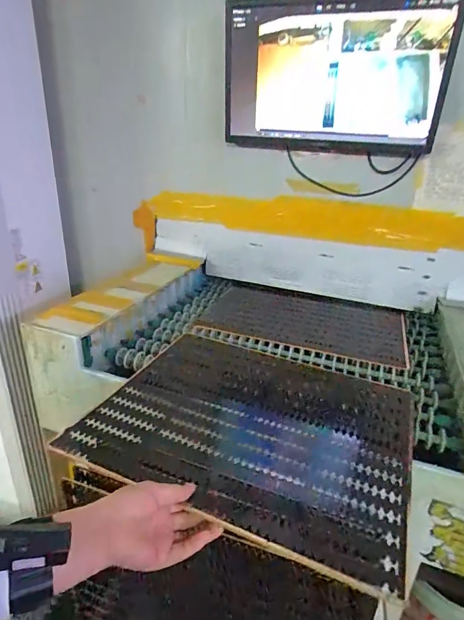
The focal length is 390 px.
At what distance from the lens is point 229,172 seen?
42.04 inches

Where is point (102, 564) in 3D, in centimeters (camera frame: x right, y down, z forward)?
(-13.0, 25.6, 39.1)

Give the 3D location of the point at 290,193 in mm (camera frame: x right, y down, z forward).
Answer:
(158, -315, 1042)

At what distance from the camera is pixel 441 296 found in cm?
100.5

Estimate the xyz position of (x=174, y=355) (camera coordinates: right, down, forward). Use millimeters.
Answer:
(-118, 94, 800)

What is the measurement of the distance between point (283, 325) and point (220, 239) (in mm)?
332

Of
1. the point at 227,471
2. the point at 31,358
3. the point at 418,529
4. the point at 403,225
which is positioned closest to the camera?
the point at 227,471

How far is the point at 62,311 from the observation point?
0.82 m

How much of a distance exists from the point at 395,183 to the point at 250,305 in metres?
0.48

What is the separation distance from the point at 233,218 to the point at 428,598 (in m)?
1.20

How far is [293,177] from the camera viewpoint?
3.333 feet

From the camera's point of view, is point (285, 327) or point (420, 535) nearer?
point (420, 535)

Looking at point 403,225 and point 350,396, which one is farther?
point 403,225

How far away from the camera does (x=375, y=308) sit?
1.03 m

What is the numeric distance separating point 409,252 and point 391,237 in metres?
0.06

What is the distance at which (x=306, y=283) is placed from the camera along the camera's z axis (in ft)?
3.64

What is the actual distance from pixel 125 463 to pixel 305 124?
2.652 feet

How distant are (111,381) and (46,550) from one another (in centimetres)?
43.0

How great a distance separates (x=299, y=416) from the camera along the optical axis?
2.123 feet

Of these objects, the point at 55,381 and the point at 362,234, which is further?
the point at 362,234

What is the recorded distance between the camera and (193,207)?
3.793 feet

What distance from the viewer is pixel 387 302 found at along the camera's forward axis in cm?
105.4

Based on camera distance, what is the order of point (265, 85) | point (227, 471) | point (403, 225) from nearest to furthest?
point (227, 471) → point (265, 85) → point (403, 225)
